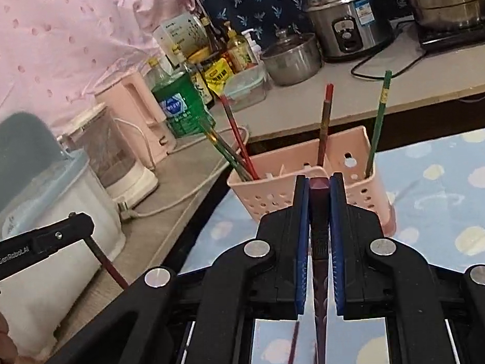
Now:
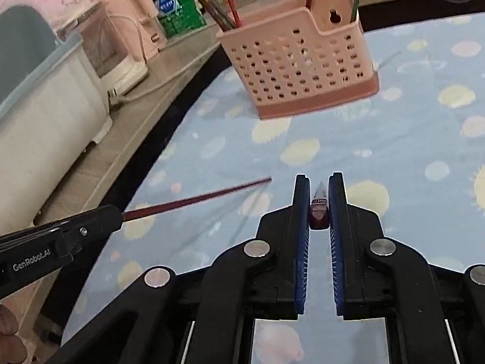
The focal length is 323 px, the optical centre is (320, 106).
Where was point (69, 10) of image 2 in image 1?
[74, 107]
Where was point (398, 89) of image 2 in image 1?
[415, 229]
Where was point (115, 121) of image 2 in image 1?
[128, 239]
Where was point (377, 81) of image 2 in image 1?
[393, 220]
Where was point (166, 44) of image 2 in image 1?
[175, 147]
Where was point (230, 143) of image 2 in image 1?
hidden
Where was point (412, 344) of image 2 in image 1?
on the gripper
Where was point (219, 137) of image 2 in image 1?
hidden
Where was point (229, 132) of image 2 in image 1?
hidden
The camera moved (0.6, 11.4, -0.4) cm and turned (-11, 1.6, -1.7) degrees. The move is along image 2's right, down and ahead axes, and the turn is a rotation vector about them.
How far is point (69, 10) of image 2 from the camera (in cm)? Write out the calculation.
In image 1: (74, 107)
Lens distortion: too large to triangulate
Depth ≈ 65.2 cm
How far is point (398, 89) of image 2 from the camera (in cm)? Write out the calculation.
In image 1: (415, 229)
Lens distortion: too large to triangulate
Depth ≈ 43.1 cm
